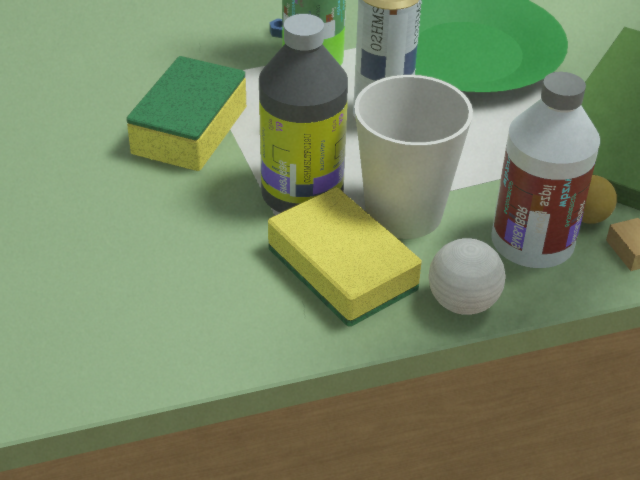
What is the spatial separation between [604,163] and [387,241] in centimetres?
22.2

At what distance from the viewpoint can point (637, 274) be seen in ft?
2.840

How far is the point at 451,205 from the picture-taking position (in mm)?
922

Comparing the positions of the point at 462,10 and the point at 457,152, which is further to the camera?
the point at 462,10

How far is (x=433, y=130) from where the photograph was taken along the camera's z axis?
89.2 centimetres

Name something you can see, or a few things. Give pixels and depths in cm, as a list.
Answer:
- cup (410, 168): 82.7 cm
- ball (466, 276): 79.2 cm

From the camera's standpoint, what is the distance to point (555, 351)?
1.876 m

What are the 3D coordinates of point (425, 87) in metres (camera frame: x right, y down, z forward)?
(0.084, -0.121, 0.875)

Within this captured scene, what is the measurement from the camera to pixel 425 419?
176.5cm

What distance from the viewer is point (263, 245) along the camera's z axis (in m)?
0.883

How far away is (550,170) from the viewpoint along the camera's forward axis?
802 millimetres

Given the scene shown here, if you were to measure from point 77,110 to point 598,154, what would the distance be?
0.469 metres

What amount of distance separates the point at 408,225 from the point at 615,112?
24.7cm

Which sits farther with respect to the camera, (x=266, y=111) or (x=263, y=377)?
(x=266, y=111)

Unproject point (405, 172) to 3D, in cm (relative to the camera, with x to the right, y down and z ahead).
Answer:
(6.5, -5.1, 83.1)

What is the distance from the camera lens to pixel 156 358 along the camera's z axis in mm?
794

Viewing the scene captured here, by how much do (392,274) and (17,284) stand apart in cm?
28.8

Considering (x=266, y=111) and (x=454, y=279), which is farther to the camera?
(x=266, y=111)
